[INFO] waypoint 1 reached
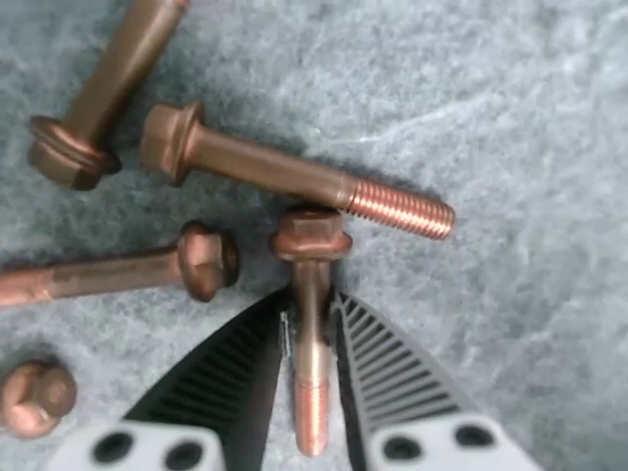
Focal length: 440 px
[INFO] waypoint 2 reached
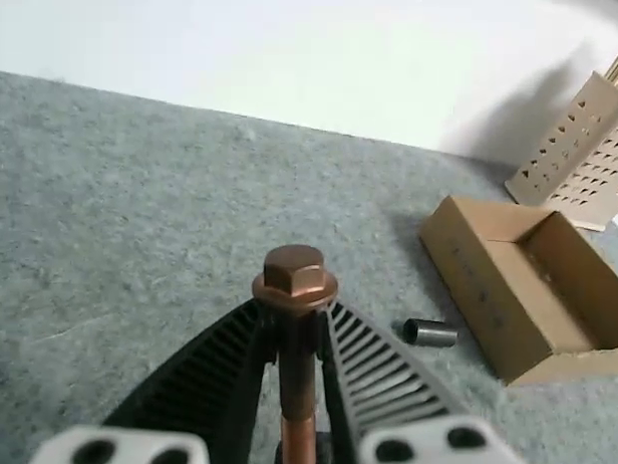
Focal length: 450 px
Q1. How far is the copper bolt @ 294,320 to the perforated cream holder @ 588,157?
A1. 50.9 centimeters

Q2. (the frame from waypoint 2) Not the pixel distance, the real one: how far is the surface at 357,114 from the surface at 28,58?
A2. 30.9 centimeters

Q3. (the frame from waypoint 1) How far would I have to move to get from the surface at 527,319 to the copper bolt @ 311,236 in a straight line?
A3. 6.3 centimeters

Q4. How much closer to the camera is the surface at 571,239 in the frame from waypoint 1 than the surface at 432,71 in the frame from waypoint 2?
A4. 37.7 centimeters

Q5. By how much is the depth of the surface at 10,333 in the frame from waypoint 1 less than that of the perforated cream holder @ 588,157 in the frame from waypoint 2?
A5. 38.5 centimeters

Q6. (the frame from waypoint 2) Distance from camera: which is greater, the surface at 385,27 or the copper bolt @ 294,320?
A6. the surface at 385,27

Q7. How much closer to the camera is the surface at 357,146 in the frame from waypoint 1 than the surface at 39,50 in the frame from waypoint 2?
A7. 25.7 centimeters

